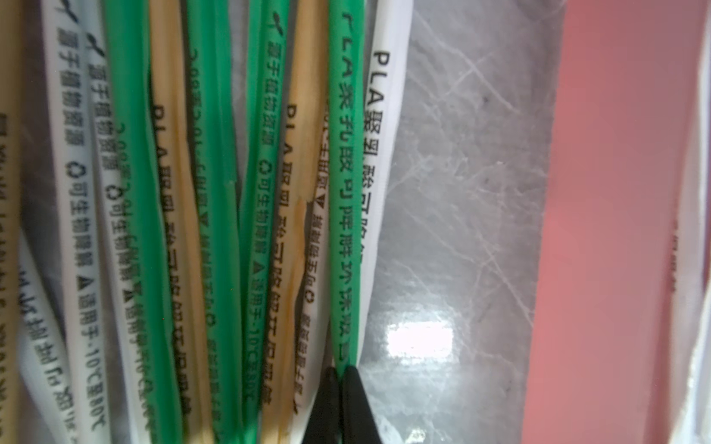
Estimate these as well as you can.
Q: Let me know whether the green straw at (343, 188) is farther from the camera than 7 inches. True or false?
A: False.
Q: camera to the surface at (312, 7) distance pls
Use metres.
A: ~0.080 metres.
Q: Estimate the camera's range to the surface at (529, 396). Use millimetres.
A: ~116 millimetres.
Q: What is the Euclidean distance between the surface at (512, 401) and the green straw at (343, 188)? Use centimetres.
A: ~10.4 centimetres.
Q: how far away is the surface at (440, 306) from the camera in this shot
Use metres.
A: ~0.106 metres.
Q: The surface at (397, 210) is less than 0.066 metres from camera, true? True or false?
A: False.
